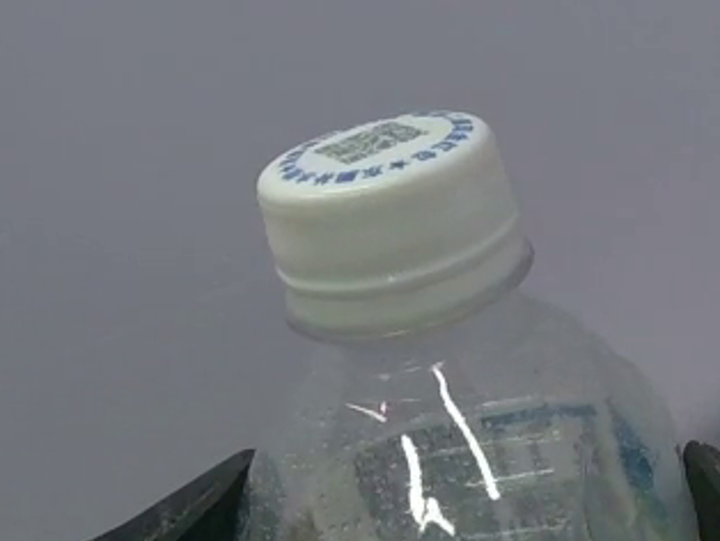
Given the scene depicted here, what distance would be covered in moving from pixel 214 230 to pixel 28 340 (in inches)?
4.09

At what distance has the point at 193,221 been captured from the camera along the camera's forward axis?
18.88 inches

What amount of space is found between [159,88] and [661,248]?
1.069ft

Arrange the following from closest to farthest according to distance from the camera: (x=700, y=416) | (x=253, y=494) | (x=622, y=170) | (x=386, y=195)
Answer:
(x=386, y=195) → (x=253, y=494) → (x=622, y=170) → (x=700, y=416)

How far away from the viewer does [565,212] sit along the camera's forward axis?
55.0 centimetres

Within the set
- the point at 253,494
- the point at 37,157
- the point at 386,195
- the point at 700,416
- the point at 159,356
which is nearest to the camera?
the point at 386,195

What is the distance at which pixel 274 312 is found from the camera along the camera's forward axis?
1.671 feet

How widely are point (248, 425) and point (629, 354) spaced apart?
0.260m

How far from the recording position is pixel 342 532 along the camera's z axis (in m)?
0.112

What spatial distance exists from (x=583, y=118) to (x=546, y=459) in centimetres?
45.1

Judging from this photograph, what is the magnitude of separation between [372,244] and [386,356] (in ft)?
0.057

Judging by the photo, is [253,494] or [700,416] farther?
[700,416]

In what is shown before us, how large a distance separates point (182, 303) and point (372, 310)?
0.393 meters

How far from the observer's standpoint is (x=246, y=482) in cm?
13.0

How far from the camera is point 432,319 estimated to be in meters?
0.110

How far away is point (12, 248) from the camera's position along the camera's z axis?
0.457m

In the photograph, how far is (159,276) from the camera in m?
0.483

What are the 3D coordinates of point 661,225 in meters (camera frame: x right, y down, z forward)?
(0.197, -0.030, 0.578)

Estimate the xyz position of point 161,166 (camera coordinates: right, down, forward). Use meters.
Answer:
(-0.094, -0.049, 0.466)

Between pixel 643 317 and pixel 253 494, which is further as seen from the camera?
pixel 643 317

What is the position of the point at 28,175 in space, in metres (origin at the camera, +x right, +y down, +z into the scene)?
(-0.149, -0.042, 0.449)

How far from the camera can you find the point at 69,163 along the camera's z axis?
17.82 inches

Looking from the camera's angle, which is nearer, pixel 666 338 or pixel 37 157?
pixel 37 157
